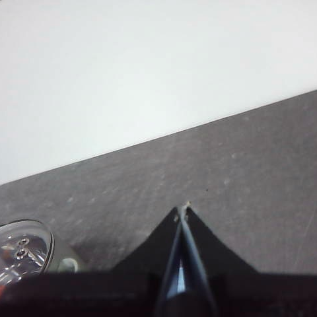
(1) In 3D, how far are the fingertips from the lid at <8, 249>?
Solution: 43.3 cm.
